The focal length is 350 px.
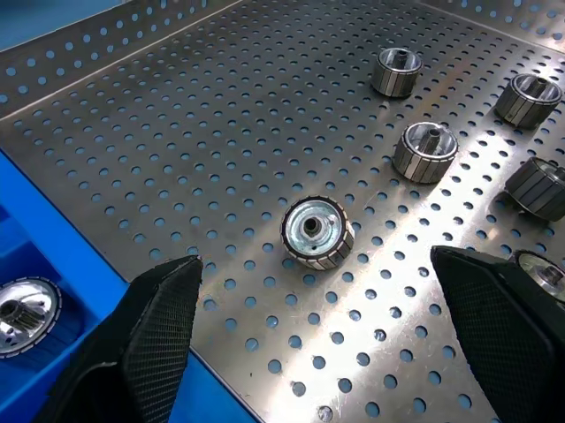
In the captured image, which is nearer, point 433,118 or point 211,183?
point 211,183

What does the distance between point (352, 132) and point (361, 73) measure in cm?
7.3

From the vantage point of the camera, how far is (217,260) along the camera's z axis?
0.653ft

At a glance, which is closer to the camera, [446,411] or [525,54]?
[446,411]

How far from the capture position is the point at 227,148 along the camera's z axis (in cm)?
24.5

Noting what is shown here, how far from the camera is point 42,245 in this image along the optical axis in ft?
0.441

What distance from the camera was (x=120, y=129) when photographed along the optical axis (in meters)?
0.254

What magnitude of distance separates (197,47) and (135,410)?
311 mm

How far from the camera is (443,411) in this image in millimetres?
160

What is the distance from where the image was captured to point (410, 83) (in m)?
0.278

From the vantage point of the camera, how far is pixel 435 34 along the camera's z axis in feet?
1.109

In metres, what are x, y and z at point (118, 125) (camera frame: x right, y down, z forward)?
(-0.120, -0.063, 0.257)

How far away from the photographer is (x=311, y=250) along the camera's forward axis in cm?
18.6

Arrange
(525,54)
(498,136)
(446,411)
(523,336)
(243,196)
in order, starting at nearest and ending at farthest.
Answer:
(523,336)
(446,411)
(243,196)
(498,136)
(525,54)

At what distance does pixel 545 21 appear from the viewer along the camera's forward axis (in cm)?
33.2

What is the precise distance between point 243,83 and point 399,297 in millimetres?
202

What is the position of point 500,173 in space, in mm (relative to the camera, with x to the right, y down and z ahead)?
(154, -27, 243)

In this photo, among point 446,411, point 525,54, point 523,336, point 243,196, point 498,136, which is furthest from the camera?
point 525,54

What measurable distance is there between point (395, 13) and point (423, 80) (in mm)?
106

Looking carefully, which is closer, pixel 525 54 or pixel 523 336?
pixel 523 336

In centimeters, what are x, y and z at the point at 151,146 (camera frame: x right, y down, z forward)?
(-9.1, -4.6, 24.5)

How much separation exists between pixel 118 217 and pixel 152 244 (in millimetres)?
31

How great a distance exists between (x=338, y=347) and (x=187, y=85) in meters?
0.227
